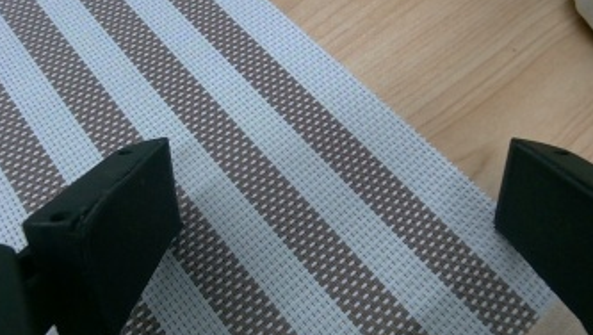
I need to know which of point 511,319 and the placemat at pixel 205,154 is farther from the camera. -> the placemat at pixel 205,154
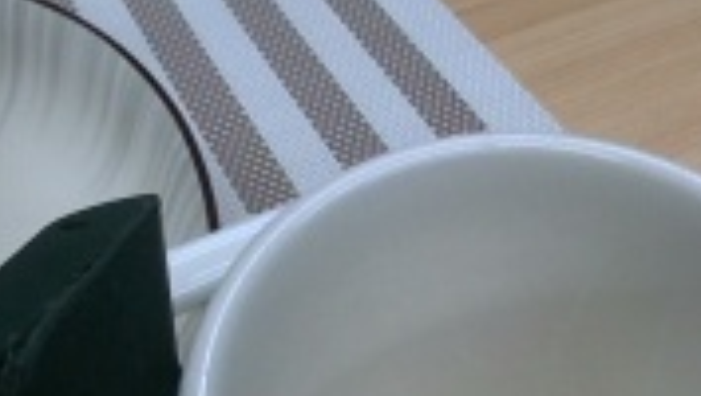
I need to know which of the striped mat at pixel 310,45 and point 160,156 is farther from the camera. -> the striped mat at pixel 310,45
